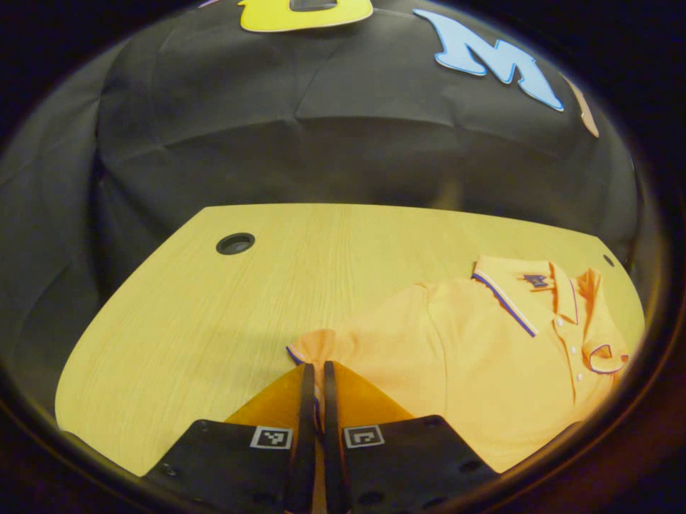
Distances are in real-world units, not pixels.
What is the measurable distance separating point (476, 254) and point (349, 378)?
26.7cm

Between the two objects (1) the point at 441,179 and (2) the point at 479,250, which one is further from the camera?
(1) the point at 441,179

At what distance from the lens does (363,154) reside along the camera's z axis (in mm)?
392

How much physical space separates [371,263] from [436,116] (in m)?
0.349

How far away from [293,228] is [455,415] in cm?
32.3

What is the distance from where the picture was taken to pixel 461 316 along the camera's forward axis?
0.633ft

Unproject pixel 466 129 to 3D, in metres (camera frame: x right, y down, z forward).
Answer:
(0.250, -0.281, 0.331)

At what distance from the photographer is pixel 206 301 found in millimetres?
197

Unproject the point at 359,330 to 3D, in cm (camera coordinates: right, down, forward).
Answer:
(1.5, 6.9, 18.2)

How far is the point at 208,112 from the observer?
1.083 ft

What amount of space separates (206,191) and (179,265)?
0.297 meters

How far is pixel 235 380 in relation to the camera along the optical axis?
13.1 centimetres

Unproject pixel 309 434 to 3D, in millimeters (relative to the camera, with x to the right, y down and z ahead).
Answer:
(-10, 77, 61)

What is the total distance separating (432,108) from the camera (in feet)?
1.042

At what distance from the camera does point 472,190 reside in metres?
0.406

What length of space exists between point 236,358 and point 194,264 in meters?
0.168

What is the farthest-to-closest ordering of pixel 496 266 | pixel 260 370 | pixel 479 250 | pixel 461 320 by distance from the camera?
pixel 479 250 → pixel 496 266 → pixel 461 320 → pixel 260 370

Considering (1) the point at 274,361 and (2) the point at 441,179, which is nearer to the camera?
(1) the point at 274,361

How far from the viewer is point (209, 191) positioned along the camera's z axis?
0.449 meters

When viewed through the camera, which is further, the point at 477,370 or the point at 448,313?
the point at 448,313

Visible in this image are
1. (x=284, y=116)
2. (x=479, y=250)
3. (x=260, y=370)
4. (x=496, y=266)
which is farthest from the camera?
(x=284, y=116)

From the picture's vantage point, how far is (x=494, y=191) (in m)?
0.398

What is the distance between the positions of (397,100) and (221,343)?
48.8 centimetres
